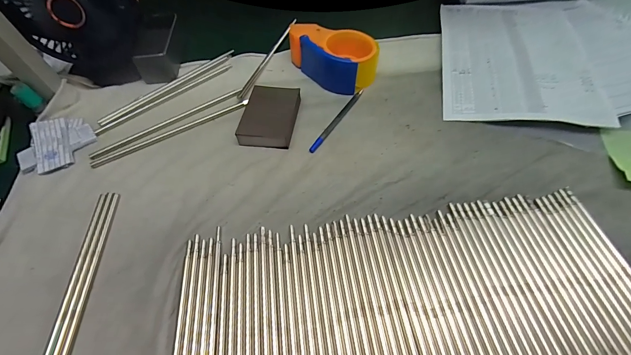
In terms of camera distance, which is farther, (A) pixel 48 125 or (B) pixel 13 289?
(A) pixel 48 125

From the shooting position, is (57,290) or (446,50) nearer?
(57,290)

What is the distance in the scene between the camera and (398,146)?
1.303ft

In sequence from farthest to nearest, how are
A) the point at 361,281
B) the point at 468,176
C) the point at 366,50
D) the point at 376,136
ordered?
the point at 366,50
the point at 376,136
the point at 468,176
the point at 361,281

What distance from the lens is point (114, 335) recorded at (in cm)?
28.5

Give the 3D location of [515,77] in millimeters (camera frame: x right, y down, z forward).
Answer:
(287, -143, 435)

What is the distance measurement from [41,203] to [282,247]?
313mm

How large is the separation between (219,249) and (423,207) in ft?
0.756

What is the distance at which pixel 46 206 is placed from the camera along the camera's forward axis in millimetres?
372

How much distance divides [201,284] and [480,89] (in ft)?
1.452

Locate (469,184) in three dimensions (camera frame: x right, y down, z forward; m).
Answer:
(0.181, 0.009, 0.356)

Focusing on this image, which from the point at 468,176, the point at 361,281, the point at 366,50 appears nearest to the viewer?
the point at 361,281

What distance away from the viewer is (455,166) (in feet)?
1.221

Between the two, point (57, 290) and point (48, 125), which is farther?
point (48, 125)

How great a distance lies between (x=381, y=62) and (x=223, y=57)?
270 mm

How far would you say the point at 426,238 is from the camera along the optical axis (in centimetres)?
32.0

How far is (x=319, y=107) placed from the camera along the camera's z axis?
45.0 cm

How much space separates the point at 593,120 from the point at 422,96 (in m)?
0.209

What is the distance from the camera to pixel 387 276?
0.299 meters

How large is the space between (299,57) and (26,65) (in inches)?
14.78

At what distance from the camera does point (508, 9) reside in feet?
1.836

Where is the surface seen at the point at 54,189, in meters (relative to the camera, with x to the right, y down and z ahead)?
(-0.331, 0.015, 0.385)

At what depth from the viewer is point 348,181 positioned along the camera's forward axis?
0.369m
